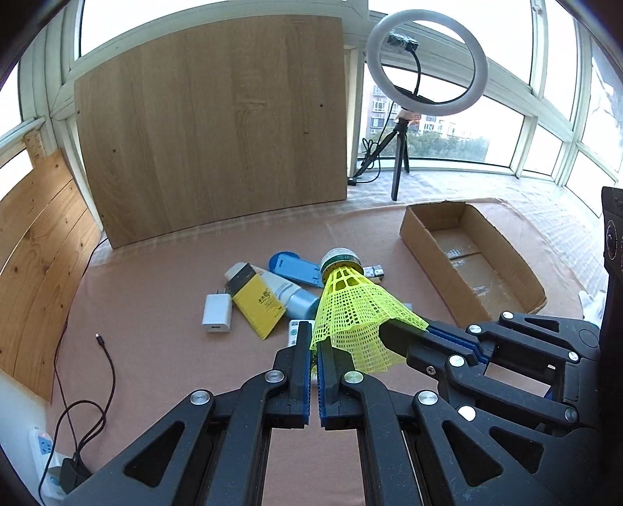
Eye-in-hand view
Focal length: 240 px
Q: How far back from the lens is the spot at pixel (x=351, y=225)?
1. 22.6 cm
2. 5.9 cm
3. 11.5 cm
4. 44.1 cm
A: 4. 44.1 cm
Q: distance camera the spot at pixel (x=426, y=145)
1. 64.4 cm
2. 33.6 cm
A: 1. 64.4 cm
Q: Give the 3D distance separating the spot at pixel (x=228, y=148) and the spot at pixel (x=251, y=107).
1. 3.4 cm
2. 8.6 cm
3. 2.1 cm
4. 5.4 cm
A: 2. 8.6 cm
Q: What is the distance between the camera and the spot at pixel (x=251, y=107)?
1. 14.6 cm
2. 35.1 cm
3. 22.6 cm
A: 2. 35.1 cm
Q: distance camera the spot at pixel (x=223, y=335)
1. 28.6 cm
2. 48.0 cm
3. 17.1 cm
A: 1. 28.6 cm
